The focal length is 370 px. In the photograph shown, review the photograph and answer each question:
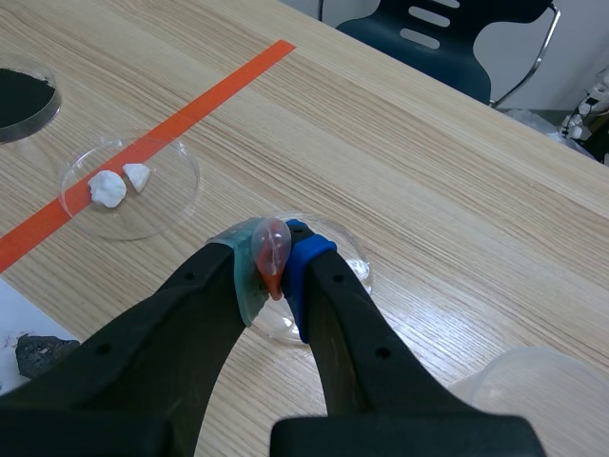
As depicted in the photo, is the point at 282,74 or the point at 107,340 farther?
the point at 282,74

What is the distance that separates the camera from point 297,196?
285 millimetres

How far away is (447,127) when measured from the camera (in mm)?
360

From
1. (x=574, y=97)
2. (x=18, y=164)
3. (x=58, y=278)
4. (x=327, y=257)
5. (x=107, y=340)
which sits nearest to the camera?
(x=107, y=340)

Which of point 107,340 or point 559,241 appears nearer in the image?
point 107,340

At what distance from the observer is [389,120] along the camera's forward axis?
1.148 ft

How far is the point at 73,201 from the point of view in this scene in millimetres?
249

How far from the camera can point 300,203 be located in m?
0.28

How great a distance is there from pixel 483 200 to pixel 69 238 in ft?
1.03

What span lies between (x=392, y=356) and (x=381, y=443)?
0.073ft

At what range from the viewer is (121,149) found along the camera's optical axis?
0.28 m

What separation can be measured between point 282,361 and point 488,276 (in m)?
0.17

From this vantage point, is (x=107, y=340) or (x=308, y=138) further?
(x=308, y=138)

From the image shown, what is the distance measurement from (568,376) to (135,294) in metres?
0.23

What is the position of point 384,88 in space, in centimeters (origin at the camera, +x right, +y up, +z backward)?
(7.5, 14.0, -37.4)

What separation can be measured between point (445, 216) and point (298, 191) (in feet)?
0.40

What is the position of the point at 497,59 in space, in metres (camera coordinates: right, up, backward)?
(0.603, 0.539, -1.188)

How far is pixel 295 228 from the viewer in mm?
110

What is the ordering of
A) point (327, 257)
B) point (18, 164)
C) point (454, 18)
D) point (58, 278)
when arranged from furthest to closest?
point (454, 18), point (18, 164), point (58, 278), point (327, 257)

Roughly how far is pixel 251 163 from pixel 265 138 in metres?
0.03

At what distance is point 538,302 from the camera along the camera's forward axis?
273 millimetres

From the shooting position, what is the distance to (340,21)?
1024 millimetres

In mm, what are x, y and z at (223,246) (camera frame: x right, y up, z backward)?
(-23, -5, -97)
